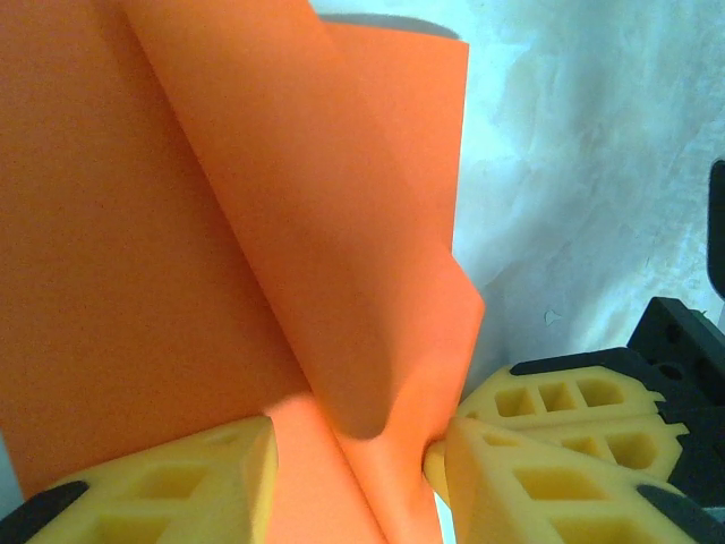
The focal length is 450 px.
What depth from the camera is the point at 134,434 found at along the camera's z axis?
0.242 ft

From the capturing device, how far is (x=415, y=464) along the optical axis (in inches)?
4.78

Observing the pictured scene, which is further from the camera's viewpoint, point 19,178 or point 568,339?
point 568,339

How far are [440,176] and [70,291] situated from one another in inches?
3.13

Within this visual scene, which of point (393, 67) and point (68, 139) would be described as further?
point (393, 67)

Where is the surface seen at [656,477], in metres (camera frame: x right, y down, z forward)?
(0.071, 0.047, 0.104)

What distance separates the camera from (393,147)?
3.68 inches

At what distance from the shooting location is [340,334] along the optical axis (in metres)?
0.09

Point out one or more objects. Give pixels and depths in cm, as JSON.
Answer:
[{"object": "sheet", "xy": [340, 261], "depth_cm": 8.6}]

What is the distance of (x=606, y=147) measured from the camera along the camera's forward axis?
171 mm

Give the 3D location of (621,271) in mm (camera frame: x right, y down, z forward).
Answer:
(133, -2, 221)

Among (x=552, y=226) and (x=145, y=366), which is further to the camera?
(x=552, y=226)

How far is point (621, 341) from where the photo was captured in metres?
0.25

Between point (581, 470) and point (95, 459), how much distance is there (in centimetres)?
7.7

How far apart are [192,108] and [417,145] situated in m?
0.05

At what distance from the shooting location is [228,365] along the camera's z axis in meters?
0.08

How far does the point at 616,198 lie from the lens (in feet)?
0.63

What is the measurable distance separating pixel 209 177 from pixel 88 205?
17 mm
